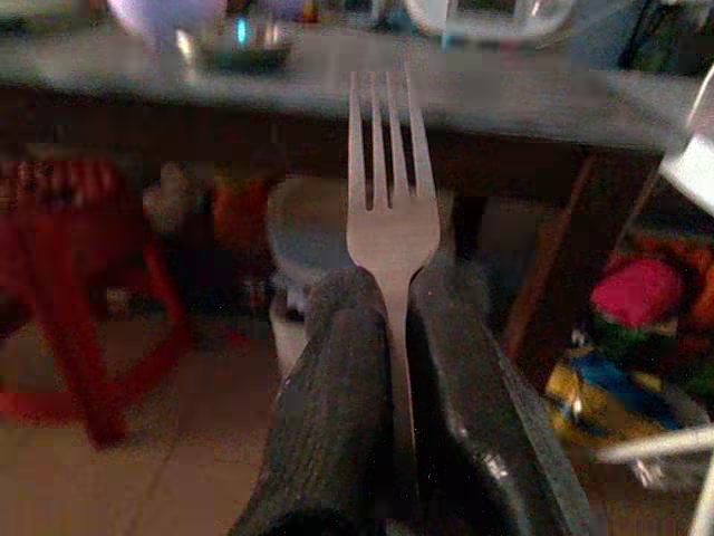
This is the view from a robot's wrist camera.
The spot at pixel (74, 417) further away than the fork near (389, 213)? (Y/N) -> Y
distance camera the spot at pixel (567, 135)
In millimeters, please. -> 405 mm
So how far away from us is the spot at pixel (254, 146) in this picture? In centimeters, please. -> 46.1 cm
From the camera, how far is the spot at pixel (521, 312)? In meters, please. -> 0.567 m
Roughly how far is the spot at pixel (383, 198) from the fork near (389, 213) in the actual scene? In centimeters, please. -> 0.6 cm
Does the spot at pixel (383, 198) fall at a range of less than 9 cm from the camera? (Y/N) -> N
